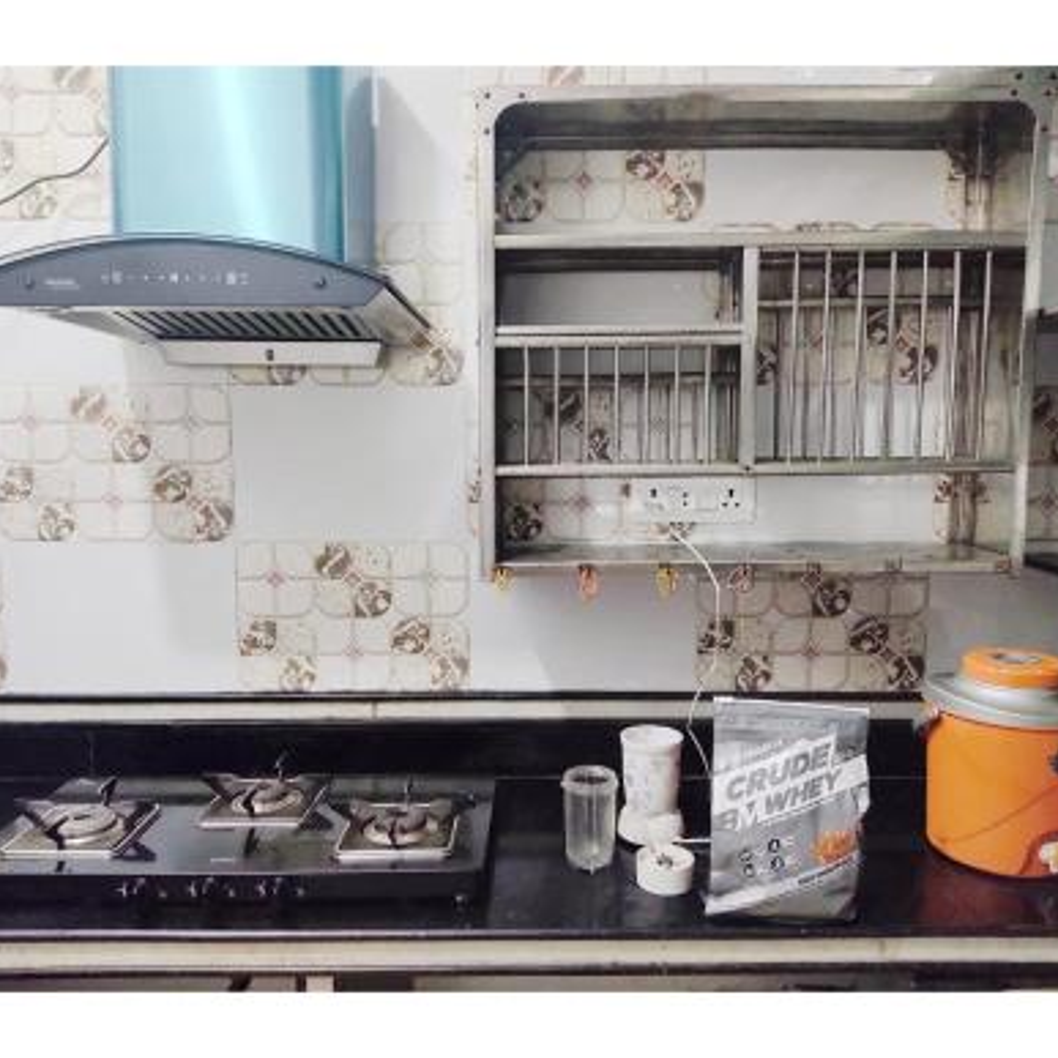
Tell me the distance between the camera and the jar lid at (1015,690).
A: 1.02 m
B: 0.64 m
C: 1.61 m
-> C
Quick one: the orange water cooler jug nearer the lens than the point at (118,446)?
A: Yes
B: No
-> A
For this image, determine the depth of the point at (944,129).
A: 7.11 m
B: 0.94 m
C: 3.62 m
D: 1.85 m
-> D
What's the camera depth reading for the small glass jar?
A: 1.65 m
B: 3.16 m
C: 0.87 m
D: 6.02 m
-> A
How much distance lies between the jar lid at (1015,690) and the orange water cooler jug at (1012,764), point to point?
A: 0.17 m
B: 0.10 m
-> B
Let me check the distance from the small glass jar at (589,816) to the point at (118,446).
A: 1.50 m
B: 0.96 m
-> B
Give me the range from the camera to the point at (580,195).
A: 3.79 m
B: 1.91 m
C: 7.52 m
-> B
